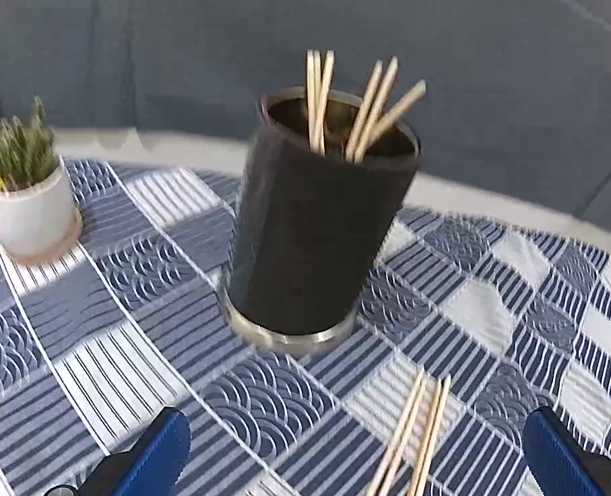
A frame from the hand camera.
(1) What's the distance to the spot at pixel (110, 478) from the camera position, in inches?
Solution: 2.9 inches from the camera.
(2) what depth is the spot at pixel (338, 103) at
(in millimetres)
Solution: 277 millimetres, roughly.
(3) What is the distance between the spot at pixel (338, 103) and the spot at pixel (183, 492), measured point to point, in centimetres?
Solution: I'd say 27.1 centimetres.
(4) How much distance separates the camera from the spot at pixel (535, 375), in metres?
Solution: Close to 0.336 metres.
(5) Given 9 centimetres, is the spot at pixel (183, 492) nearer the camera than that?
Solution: No
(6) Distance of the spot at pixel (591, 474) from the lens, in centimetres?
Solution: 6.4 centimetres.
